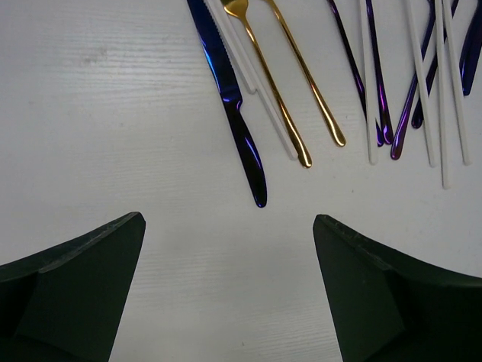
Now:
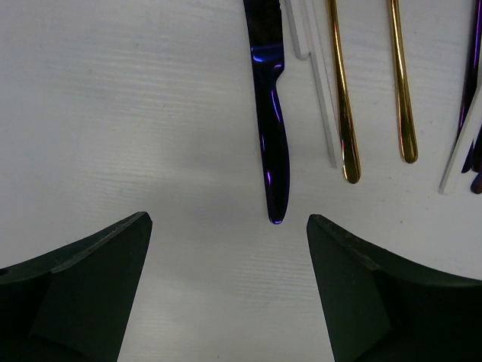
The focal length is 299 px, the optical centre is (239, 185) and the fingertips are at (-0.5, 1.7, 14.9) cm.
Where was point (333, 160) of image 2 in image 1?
[290, 153]
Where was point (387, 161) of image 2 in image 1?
[326, 147]
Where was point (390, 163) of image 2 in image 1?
[328, 148]
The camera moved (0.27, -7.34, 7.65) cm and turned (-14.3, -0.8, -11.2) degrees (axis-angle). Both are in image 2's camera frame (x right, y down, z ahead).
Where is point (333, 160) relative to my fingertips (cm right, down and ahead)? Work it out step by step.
Same point in image 1: (290, 153)
Lens distortion: small
Without the rotation = (290, 153) rotated by (14.3, 0.8, 11.2) degrees = (310, 86)
Disparity in y = 86 − 160 = -74 px
Pixels from centre = 86 − 185 = -99 px
Depth = (focal length × move down − pixels from centre × move ahead) / disparity = (299 × (-7.34) − (-99) × 7.65) / (-74) = (-2194.66 − (-757.35)) / (-74) = -1437.31 / (-74) = 19.4 cm
Right of the camera = (x − centre x) × depth / focal length = (333 − 239) × 19.4 / 299 = 6.1 cm
Down from the camera = (y − centre y) × depth / focal length = (160 − 185) × 19.4 / 299 = -1.6 cm
From the fingertips = (right, down, depth) − fingertips = (6.1, -1.6, 19.4) − (-0.5, 1.7, 14.9) = (6.6, -3.3, 4.5) cm
Between the fingers? no
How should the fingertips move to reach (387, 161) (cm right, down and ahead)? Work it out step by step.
Same point in image 1: (326, 147)
Lens distortion: small
Without the rotation = (326, 147) rotated by (14.3, 0.8, 11.2) degrees = (349, 87)
Disparity in y = 87 − 161 = -74 px
Pixels from centre = 87 − 185 = -98 px
Depth = (focal length × move down − pixels from centre × move ahead) / disparity = (299 × (-7.34) − (-98) × 7.65) / (-74) = (-2194.66 − (-749.7)) / (-74) = -1444.96 / (-74) = 19.5 cm
Right of the camera = (x − centre x) × depth / focal length = (387 − 239) × 19.5 / 299 = 9.7 cm
Down from the camera = (y − centre y) × depth / focal length = (161 − 185) × 19.5 / 299 = -1.6 cm
From the fingertips = (right, down, depth) − fingertips = (9.7, -1.6, 19.5) − (-0.5, 1.7, 14.9) = (10.2, -3.3, 4.6) cm
Between the fingers? no
